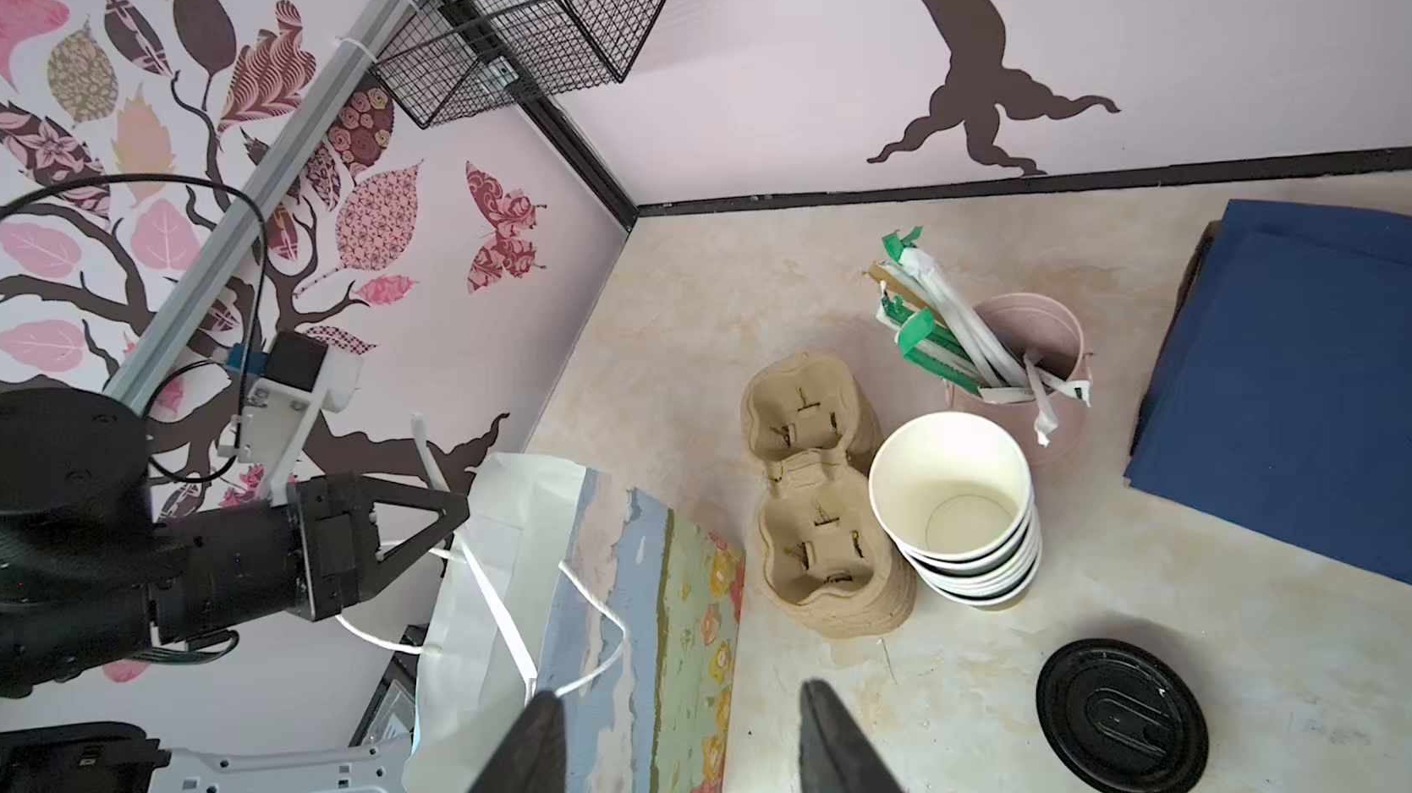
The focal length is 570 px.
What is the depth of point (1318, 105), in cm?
48.7
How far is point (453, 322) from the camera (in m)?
0.84
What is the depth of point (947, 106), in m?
0.63
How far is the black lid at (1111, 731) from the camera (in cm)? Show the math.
Actual size ≈ 8.8 cm
Opposite edges: (1072, 771), (1172, 671)
Apparent size = √((1172 − 1072)² + (771 − 671)²) = 141 px
Depth = focal length × actual size ÷ apparent size = 570 × 8.8 ÷ 141 = 35.6 cm
